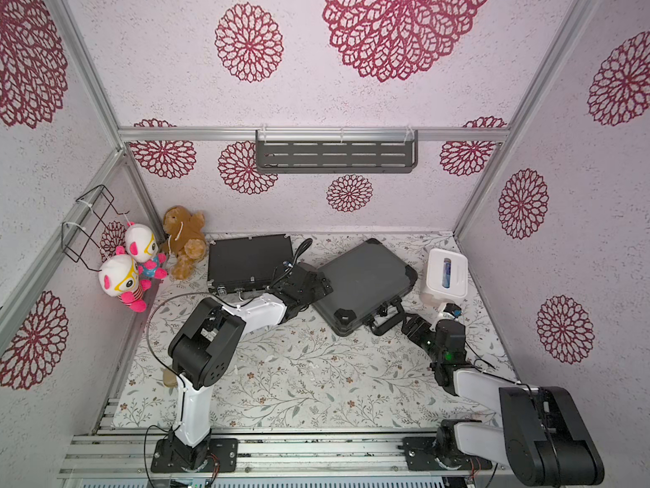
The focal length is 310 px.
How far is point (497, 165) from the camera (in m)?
1.015
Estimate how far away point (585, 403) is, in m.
0.735
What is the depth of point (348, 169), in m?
0.956
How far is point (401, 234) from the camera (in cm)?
125.6
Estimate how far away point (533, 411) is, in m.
0.450
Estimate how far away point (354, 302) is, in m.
0.941
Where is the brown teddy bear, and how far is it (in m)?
(186, 243), 1.004 m
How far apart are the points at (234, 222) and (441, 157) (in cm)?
78.2
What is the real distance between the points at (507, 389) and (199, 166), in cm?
101.2
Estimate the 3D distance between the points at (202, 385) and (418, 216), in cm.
104.0
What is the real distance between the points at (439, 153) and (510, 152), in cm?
20.8
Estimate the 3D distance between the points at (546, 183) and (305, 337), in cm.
80.0
